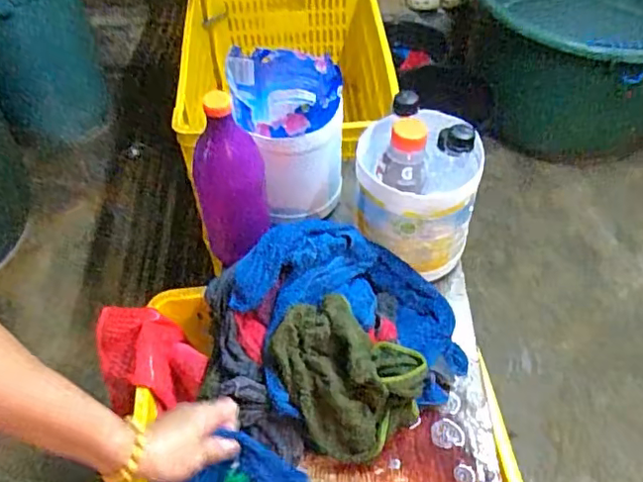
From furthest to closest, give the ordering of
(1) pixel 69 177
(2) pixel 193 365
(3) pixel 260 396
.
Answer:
(1) pixel 69 177
(2) pixel 193 365
(3) pixel 260 396

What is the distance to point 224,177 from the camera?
2.191ft

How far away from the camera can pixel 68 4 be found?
1.84 meters

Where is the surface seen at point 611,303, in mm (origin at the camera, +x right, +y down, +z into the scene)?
(739, 160, 1441)

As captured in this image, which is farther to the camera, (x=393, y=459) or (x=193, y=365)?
(x=193, y=365)

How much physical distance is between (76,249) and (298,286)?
1253 millimetres

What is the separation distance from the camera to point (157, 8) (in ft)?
7.61

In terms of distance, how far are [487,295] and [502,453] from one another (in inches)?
35.35

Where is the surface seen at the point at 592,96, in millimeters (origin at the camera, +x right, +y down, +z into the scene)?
(796, -423, 1683)

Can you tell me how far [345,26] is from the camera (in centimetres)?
143.0

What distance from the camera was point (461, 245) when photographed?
28.70 inches

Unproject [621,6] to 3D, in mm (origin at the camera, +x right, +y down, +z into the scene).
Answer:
(936, -731, 1801)

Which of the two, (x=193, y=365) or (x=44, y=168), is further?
(x=44, y=168)

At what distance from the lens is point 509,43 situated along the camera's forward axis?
5.972 feet

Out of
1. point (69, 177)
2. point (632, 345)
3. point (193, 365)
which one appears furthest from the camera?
point (69, 177)

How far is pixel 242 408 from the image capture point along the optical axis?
588 mm

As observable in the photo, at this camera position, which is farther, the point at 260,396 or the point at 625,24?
the point at 625,24

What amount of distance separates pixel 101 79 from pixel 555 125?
1.52 metres

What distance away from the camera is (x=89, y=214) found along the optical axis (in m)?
1.80

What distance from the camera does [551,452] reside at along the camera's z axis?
1.20m

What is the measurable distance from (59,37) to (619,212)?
72.68 inches

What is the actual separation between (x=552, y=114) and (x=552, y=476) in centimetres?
115.1

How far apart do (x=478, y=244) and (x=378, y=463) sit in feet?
3.48
